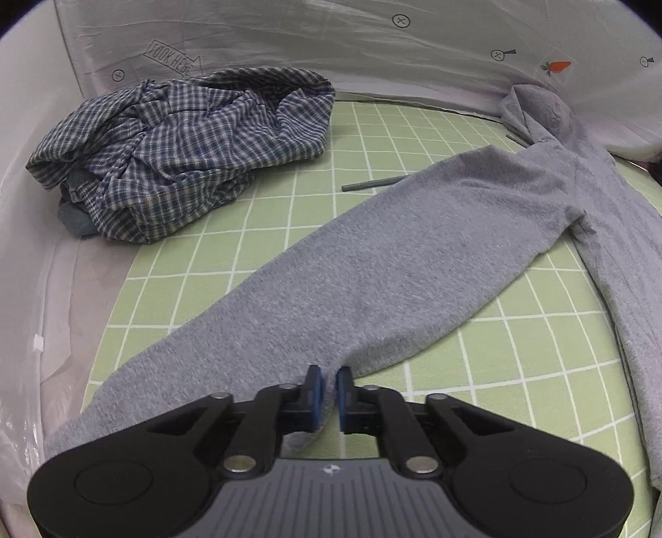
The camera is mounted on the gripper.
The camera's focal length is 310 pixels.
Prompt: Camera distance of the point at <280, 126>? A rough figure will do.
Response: around 29 cm

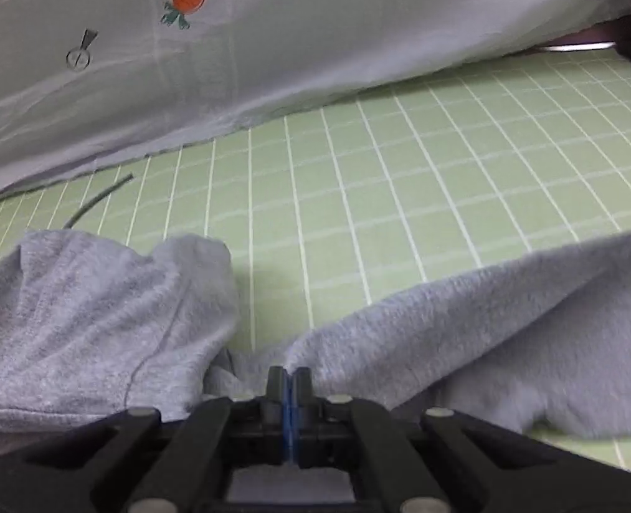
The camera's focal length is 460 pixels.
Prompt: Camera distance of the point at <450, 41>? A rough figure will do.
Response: around 41 cm

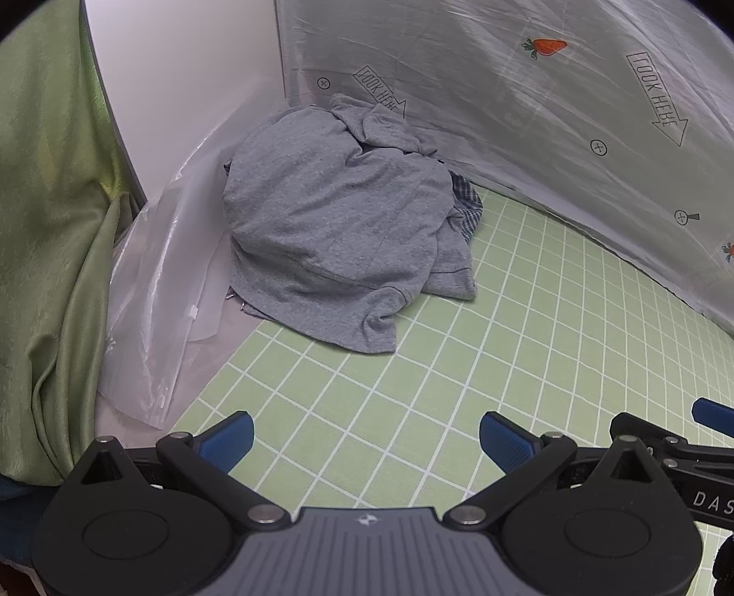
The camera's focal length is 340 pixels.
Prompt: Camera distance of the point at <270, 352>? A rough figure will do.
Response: around 32 cm

